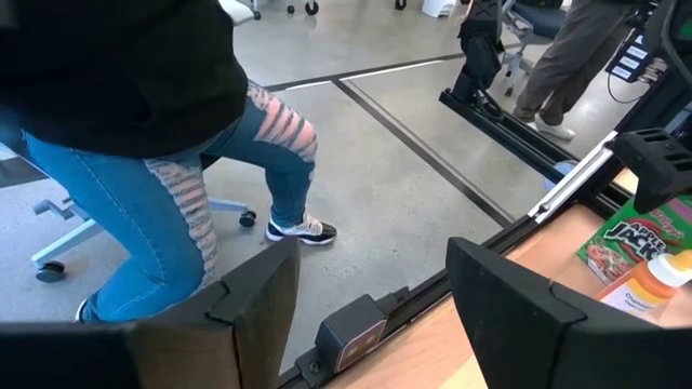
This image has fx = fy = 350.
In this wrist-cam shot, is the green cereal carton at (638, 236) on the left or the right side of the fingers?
right
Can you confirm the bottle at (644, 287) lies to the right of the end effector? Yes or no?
yes
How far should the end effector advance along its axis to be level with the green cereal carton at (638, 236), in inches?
9.0 in
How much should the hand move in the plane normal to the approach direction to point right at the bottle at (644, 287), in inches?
10.4 in right, 5.4 in down
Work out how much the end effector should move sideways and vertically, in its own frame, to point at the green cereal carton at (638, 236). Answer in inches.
11.6 in right, 4.5 in down
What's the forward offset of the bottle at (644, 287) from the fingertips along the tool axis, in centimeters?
17.3 cm
